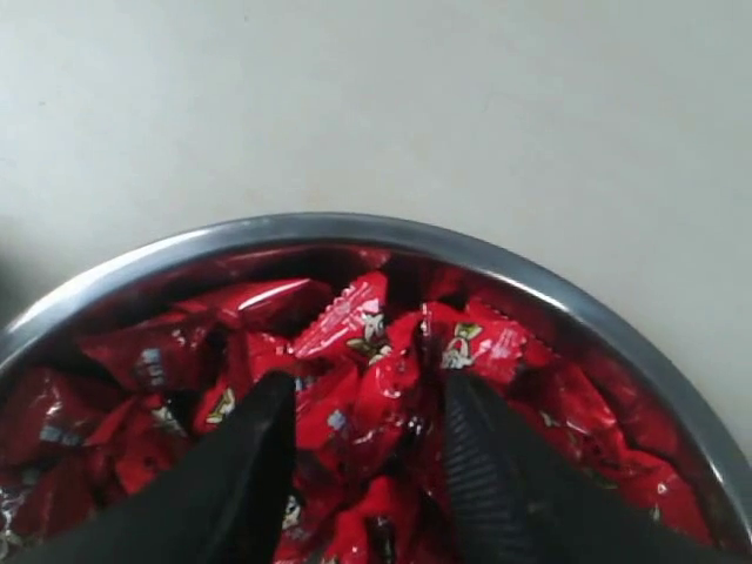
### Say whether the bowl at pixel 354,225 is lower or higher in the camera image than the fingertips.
higher

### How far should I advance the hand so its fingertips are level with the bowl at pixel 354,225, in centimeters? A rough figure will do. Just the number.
4

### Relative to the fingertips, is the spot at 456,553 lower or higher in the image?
lower

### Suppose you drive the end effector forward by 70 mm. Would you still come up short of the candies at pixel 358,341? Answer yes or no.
no

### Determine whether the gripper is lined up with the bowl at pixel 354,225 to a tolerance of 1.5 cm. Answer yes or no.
no

